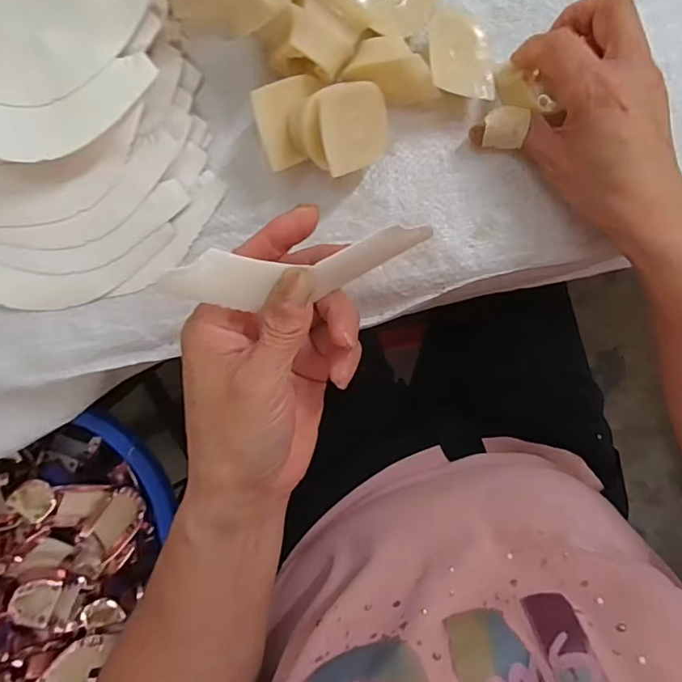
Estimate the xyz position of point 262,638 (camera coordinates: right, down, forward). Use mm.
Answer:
(-38, 155, 283)

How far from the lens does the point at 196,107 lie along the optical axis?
0.28m

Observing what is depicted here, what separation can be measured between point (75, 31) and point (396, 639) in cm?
31.7

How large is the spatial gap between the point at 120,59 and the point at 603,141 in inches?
9.20

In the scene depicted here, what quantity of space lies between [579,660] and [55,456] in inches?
16.52

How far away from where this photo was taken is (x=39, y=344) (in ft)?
0.95

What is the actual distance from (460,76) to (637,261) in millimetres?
135

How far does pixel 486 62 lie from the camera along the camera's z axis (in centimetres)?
25.3

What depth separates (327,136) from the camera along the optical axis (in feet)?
0.77

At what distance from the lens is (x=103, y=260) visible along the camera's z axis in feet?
0.93

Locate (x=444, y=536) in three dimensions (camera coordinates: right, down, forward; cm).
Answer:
(5.9, 10.8, 28.1)

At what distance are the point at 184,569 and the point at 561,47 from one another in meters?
0.30

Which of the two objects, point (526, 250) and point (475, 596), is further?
point (526, 250)

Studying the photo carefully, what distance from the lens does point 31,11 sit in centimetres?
25.3

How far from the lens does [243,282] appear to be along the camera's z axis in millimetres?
215

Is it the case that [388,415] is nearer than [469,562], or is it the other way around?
[469,562]

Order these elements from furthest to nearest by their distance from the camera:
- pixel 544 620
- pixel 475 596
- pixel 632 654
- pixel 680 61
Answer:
1. pixel 680 61
2. pixel 475 596
3. pixel 544 620
4. pixel 632 654

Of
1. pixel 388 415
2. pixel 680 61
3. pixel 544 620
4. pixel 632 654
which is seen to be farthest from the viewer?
pixel 388 415

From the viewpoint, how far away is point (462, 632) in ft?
0.74

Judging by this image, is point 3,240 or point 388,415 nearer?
point 3,240

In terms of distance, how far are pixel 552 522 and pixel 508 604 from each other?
53mm

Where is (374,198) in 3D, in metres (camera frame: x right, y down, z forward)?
(0.021, -0.082, 0.283)

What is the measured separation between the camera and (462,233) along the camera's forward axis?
285 millimetres
